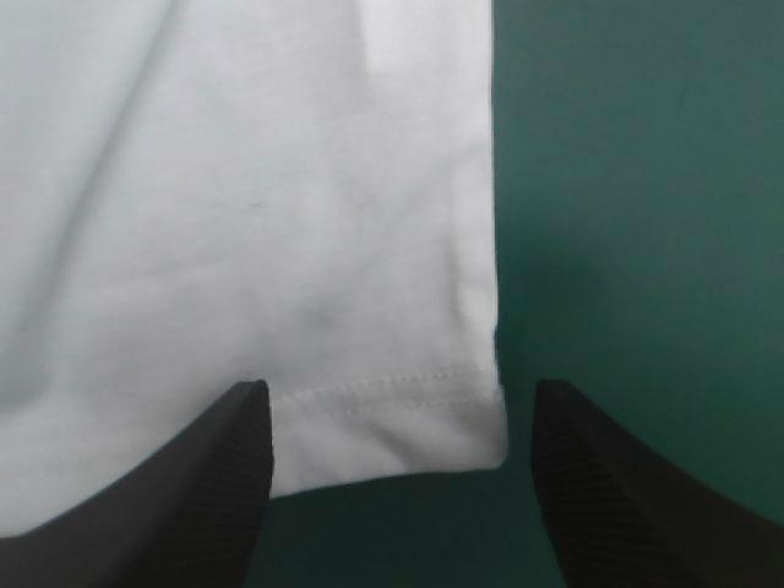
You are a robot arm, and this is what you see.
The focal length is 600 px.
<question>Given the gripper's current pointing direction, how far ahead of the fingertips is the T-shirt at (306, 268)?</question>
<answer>19 millimetres</answer>
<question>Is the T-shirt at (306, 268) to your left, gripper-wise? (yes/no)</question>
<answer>Yes</answer>
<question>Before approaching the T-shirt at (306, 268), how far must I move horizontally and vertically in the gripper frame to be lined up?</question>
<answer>Left 20 millimetres / up 26 millimetres</answer>
